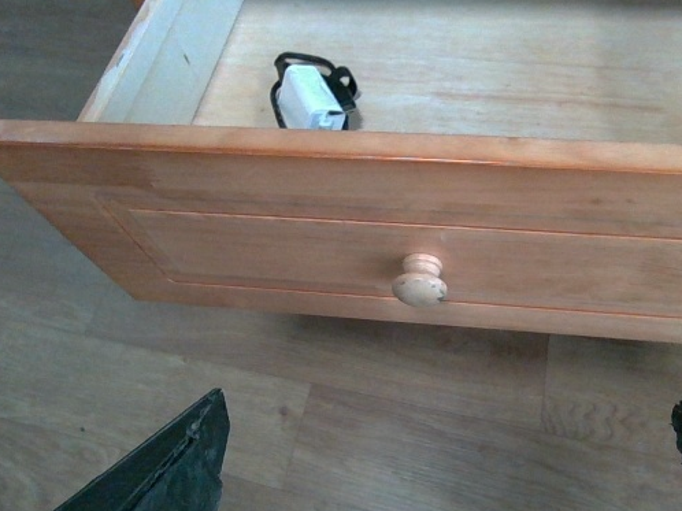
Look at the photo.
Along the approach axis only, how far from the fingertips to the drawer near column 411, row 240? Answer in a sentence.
The along-axis distance from the fingertips to the drawer near column 411, row 240 works out to 14.1 cm.
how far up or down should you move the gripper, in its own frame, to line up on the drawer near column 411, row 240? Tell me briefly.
Go 3.5 cm down.
